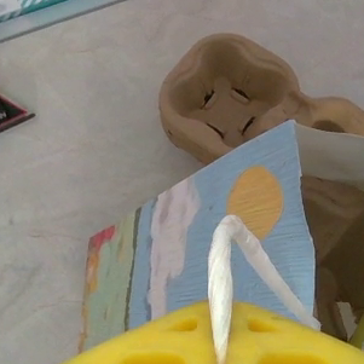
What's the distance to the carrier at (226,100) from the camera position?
0.434 m
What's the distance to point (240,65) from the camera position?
0.413 m
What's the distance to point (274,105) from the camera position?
0.415 m
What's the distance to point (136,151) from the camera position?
0.464 m
